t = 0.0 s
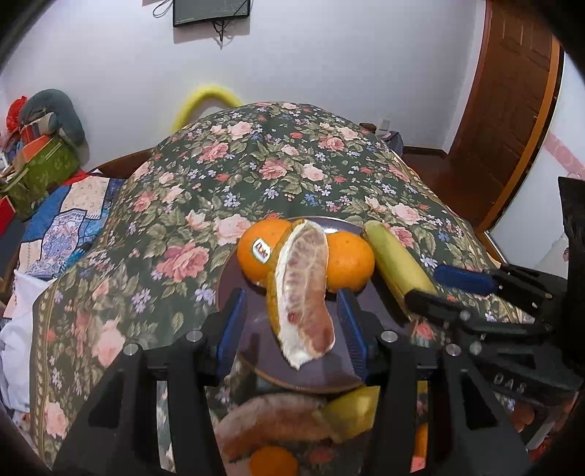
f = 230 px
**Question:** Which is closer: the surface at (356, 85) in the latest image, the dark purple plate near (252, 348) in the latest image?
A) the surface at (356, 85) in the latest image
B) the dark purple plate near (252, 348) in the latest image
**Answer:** B)

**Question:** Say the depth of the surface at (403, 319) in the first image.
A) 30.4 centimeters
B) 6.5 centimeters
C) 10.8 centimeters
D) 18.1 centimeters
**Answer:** D)

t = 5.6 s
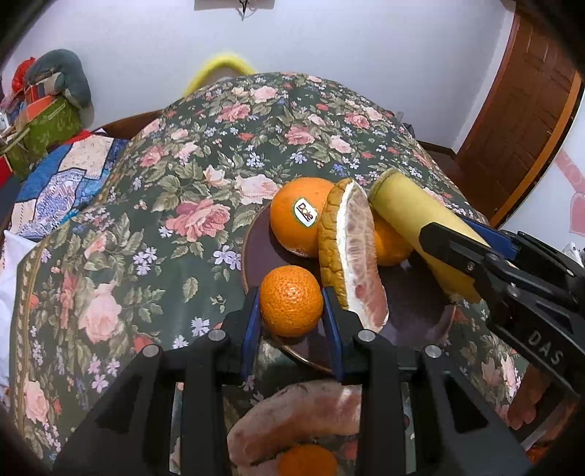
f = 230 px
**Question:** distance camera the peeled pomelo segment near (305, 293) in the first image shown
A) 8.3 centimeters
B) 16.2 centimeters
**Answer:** B)

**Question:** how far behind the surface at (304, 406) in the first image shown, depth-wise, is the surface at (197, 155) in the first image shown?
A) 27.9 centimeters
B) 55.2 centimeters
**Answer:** A)

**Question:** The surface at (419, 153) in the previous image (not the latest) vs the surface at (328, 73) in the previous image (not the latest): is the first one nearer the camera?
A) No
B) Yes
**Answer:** A)

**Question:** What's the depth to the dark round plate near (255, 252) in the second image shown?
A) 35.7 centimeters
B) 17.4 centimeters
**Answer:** B)

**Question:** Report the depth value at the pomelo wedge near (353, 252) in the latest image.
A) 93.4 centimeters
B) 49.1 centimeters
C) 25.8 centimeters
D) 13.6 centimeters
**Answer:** D)

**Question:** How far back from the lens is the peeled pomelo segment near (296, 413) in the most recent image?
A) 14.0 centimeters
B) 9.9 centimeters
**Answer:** B)

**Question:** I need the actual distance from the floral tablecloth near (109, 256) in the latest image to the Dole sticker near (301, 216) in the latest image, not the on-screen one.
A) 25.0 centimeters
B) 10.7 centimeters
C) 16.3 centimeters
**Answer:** C)

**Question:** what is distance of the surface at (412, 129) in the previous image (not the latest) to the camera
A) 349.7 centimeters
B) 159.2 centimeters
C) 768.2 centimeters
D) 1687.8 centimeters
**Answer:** B)

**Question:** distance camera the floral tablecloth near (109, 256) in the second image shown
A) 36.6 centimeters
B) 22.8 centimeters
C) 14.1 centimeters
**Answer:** C)

